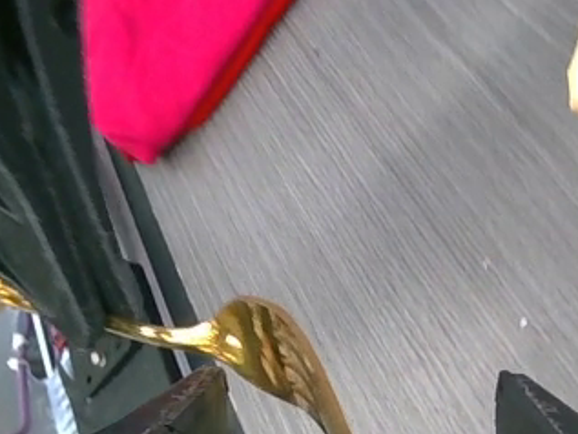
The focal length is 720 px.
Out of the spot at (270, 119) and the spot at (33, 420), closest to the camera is the spot at (270, 119).
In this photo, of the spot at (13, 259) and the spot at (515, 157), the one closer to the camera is the spot at (13, 259).
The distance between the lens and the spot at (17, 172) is 7.1 inches.
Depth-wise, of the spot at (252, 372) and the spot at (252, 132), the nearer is the spot at (252, 372).
